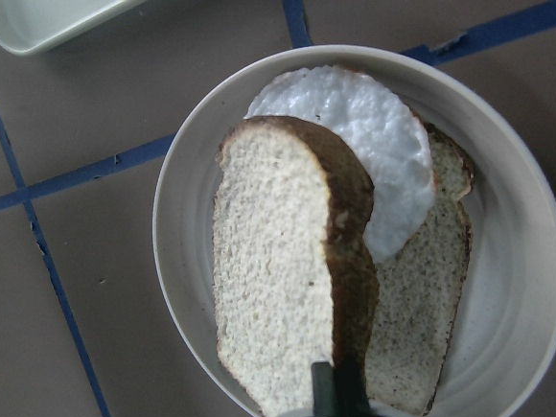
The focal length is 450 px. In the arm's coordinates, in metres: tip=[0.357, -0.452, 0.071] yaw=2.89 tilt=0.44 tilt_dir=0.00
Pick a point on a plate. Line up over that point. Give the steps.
Plate: pixel (512, 313)
Where the gripper would land: (377, 327)
Error right in the picture ≈ 0.058 m
Error up in the picture ≈ 0.013 m
Picture right, in the arm's axes = (cos(yaw), sin(yaw)) = (cos(2.89), sin(2.89)) = (-0.969, 0.249)
Picture up, in the arm's axes = (-sin(yaw), cos(yaw)) = (-0.249, -0.969)
Move = error right × picture right + error up × picture up = 0.058 × (-0.969, 0.249) + 0.013 × (-0.249, -0.969) = (-0.059, 0.002) m
Target = tip + move = (0.357, -0.452) + (-0.059, 0.002) = (0.298, -0.450) m
Length of the move = √((-0.059)² + 0.002²) = 0.059 m
Already lined up (within 0.02 m)? 0.059 ≥ 0.02, so no
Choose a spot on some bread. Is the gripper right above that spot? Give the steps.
Bread: pixel (294, 277)
Where the gripper would land: (377, 327)
Error right in the picture ≈ -0.015 m
Error up in the picture ≈ 0.041 m
Picture right, in the arm's axes = (cos(yaw), sin(yaw)) = (cos(2.89), sin(2.89)) = (-0.969, 0.249)
Picture up, in the arm's axes = (-sin(yaw), cos(yaw)) = (-0.249, -0.969)
Move = error right × picture right + error up × picture up = -0.015 × (-0.969, 0.249) + 0.041 × (-0.249, -0.969) = (0.004, -0.043) m
Target = tip + move = (0.357, -0.452) + (0.004, -0.043) = (0.361, -0.495) m
Length of the move = √(0.004² + (-0.043)²) = 0.043 m
Lined up (within 0.02 m)? 0.043 ≥ 0.02, so no
